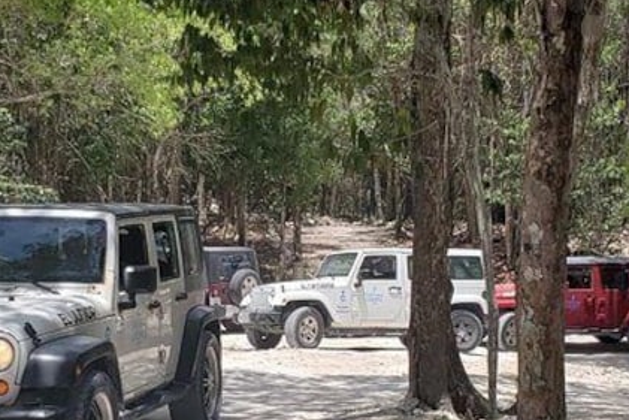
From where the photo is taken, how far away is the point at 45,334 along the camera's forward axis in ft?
24.1

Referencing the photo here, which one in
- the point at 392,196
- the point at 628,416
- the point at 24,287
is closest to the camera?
the point at 24,287

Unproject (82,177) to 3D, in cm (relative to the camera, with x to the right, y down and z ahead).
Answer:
(-649, -91, 3369)

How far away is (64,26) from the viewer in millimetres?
21668

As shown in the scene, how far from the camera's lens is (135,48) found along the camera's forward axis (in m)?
21.8

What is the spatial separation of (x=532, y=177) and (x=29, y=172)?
90.2ft

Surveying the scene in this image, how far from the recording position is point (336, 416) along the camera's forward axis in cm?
1165

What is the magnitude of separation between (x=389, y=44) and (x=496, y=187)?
10.9 m

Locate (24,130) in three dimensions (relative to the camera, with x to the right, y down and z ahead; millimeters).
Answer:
(-7226, -1963, 30057)

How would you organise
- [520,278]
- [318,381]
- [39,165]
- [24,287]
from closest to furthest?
[520,278] → [24,287] → [318,381] → [39,165]

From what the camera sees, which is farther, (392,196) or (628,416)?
(392,196)

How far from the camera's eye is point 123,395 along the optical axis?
27.0 feet

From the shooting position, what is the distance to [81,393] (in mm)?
7228

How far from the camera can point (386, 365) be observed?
692 inches

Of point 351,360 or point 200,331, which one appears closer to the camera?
point 200,331

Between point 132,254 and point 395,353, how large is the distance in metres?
11.6

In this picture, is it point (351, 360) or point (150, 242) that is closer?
point (150, 242)

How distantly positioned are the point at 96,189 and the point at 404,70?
2479 cm

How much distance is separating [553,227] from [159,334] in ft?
13.5

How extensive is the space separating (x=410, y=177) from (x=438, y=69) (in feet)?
5.27

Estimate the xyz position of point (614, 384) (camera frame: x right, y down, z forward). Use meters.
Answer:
(4.19, 2.44, 16.43)

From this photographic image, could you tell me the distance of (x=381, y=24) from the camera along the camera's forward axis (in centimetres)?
973

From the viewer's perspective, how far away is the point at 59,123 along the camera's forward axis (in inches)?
1200
